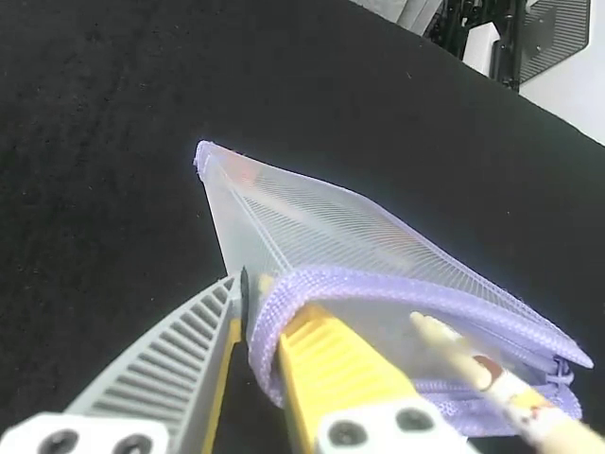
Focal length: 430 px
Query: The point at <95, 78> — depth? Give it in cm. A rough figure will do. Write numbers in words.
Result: twenty-eight centimetres
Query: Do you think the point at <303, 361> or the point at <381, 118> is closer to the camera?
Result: the point at <303, 361>
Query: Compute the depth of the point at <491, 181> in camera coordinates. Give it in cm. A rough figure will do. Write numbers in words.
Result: thirty-seven centimetres
